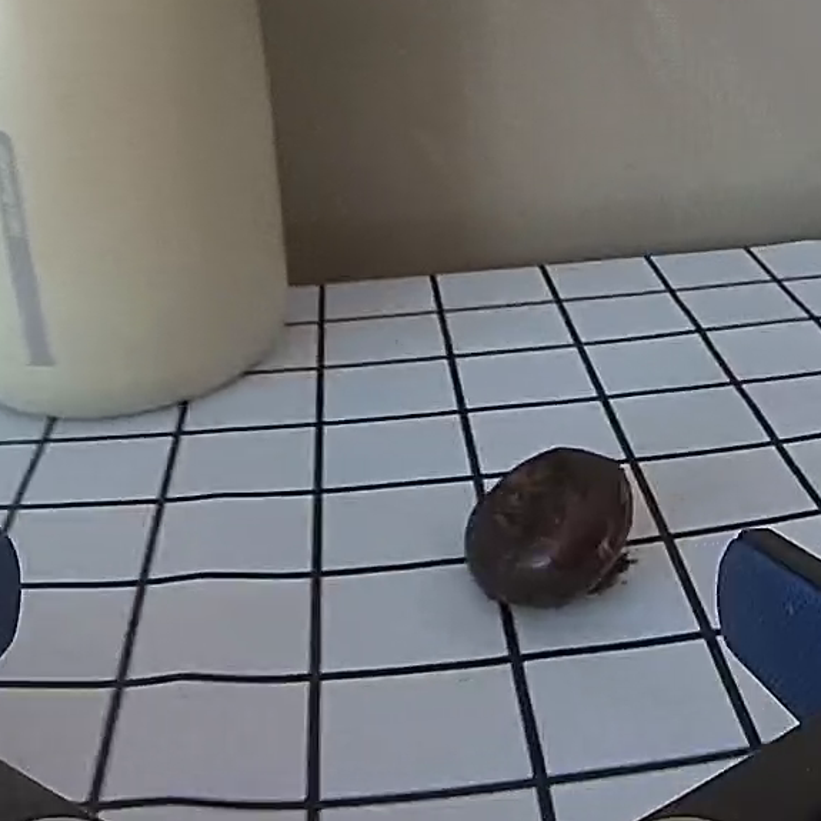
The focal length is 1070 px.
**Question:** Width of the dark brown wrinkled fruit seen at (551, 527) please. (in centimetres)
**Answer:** 4.0 cm

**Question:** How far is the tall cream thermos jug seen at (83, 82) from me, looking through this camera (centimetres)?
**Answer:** 31.8 cm

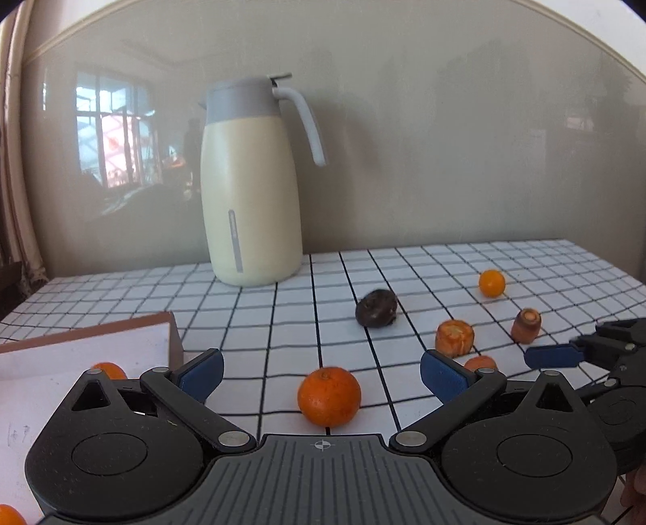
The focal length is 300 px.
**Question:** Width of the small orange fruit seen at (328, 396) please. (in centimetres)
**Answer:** 4.1 cm

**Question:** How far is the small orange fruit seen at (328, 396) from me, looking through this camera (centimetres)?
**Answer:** 17.7 cm

